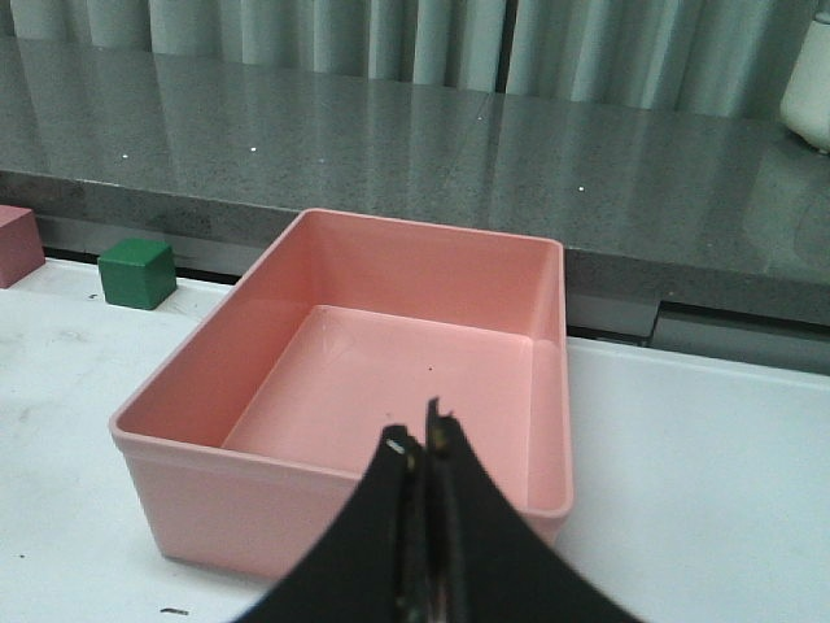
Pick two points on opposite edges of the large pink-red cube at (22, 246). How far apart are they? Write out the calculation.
Real size ~ 6.8 cm
Endpoints: (22, 208), (22, 277)
Size in the image = 277 - 208 = 69 px
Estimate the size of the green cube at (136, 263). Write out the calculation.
Real size ~ 6.7 cm
Endpoints: (136, 239), (136, 308)
Size in the image = 308 - 239 = 69 px
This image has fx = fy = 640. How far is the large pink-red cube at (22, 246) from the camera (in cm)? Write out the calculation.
Depth = focal length * real size / size in the image = 640 * 6.8 / 69 = 63.1 cm
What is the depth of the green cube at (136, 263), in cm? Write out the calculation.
Depth = focal length * real size / size in the image = 640 * 6.7 / 69 = 62.1 cm
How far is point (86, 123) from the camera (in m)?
0.795
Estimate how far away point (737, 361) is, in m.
0.604
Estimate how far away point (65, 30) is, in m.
1.258
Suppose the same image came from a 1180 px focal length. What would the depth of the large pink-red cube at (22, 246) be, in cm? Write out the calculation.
Depth = focal length * real size / size in the image = 1180 * 6.8 / 69 = 116.3 cm
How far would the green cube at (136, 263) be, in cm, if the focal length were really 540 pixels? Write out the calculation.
Depth = focal length * real size / size in the image = 540 * 6.7 / 69 = 52.4 cm
